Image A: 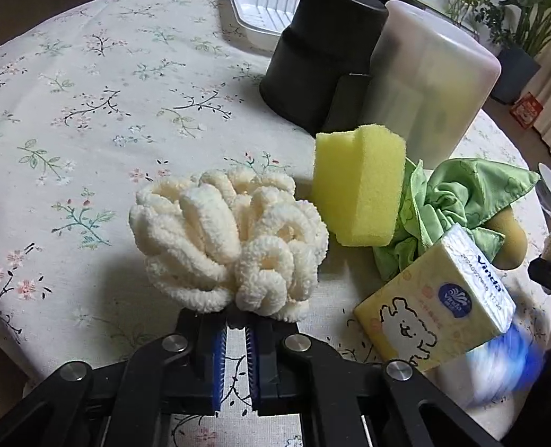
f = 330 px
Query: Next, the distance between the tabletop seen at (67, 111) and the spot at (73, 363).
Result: approx. 20.0 centimeters
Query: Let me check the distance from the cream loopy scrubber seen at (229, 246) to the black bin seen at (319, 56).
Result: approx. 19.0 centimeters
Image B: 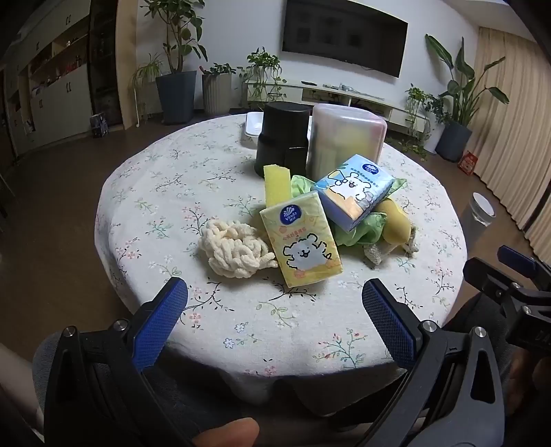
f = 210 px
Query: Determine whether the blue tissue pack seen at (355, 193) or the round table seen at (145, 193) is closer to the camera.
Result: the blue tissue pack
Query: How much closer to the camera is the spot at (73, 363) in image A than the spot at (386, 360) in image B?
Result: 7.5 centimeters
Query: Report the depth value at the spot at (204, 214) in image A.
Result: approx. 8.7 centimeters
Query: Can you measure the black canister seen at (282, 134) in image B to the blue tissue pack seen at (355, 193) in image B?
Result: approx. 15.4 centimeters
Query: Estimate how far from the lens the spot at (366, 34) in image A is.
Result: approx. 20.5 centimeters
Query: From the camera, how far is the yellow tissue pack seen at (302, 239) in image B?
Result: approx. 17.5 centimeters
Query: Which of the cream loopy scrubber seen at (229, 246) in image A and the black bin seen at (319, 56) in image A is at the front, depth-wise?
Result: the cream loopy scrubber
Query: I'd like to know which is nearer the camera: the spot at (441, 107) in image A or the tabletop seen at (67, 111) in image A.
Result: the tabletop seen at (67, 111) in image A
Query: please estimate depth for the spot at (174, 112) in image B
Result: approx. 170.4 centimeters
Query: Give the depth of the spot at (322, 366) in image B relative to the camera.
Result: approx. 13.7 centimeters
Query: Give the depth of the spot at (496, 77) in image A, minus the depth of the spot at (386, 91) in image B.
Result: -164.9 centimeters
